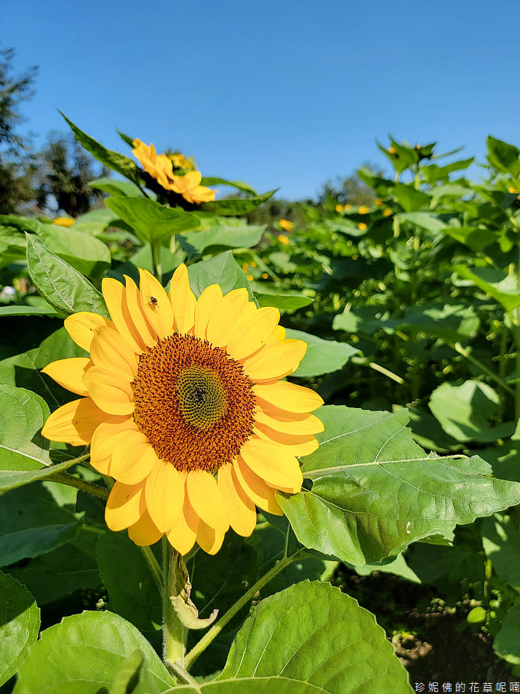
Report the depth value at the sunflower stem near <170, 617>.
The photo places the sunflower stem near <170, 617> at a depth of 17.0 inches.
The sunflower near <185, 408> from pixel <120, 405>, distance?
Measured in 3D, the distance from the sunflower near <185, 408> to pixel <120, 405> is 1.7 inches.
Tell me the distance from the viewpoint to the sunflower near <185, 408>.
Measured from the camera, the sunflower near <185, 408> is 15.4 inches away.
